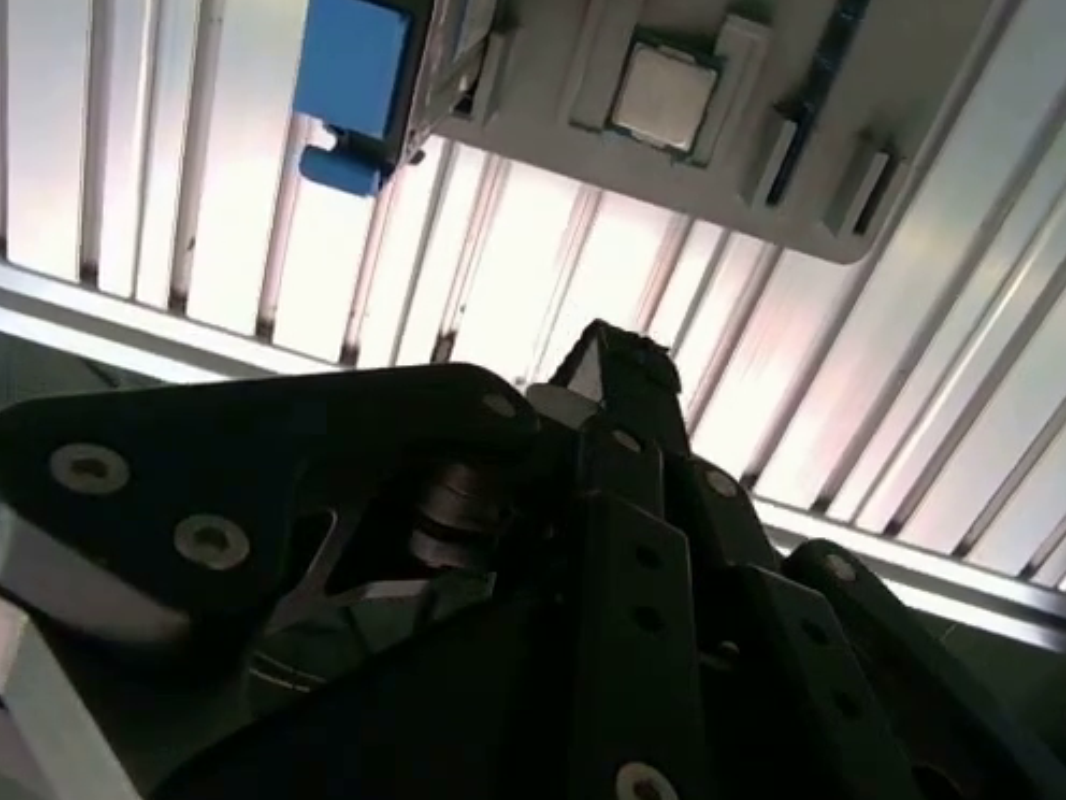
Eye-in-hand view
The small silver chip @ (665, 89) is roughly 3 cm across.
